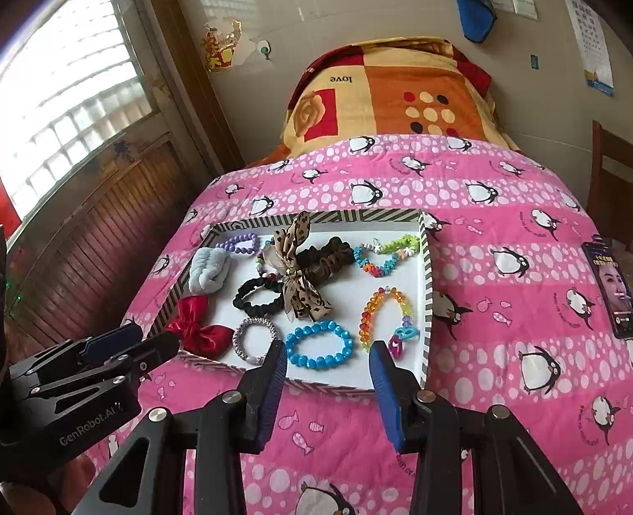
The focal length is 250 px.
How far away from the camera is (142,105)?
1.611 feet

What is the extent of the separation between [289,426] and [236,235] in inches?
12.37

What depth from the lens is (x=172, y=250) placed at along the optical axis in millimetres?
454

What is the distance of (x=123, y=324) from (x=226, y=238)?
25.5 centimetres

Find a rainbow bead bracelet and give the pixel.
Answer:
(385, 315)

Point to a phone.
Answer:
(613, 288)

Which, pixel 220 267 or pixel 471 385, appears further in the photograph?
pixel 220 267

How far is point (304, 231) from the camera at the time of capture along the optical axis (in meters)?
0.31

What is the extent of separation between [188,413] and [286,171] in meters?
0.52

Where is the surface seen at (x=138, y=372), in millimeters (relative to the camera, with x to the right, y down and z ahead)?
(-99, 60, 105)

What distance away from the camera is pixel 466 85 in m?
0.45

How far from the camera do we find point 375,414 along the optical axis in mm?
184

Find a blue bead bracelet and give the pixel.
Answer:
(319, 344)

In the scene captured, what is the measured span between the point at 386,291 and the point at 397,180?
0.22m

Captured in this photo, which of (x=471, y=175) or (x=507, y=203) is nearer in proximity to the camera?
(x=507, y=203)

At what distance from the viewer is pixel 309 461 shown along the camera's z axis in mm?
166

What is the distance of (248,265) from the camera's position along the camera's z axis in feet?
1.19

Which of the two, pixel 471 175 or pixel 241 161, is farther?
pixel 241 161

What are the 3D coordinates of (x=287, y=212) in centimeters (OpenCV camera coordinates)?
(-5.0, -7.8, 43.3)

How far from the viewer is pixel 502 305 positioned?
0.22 m
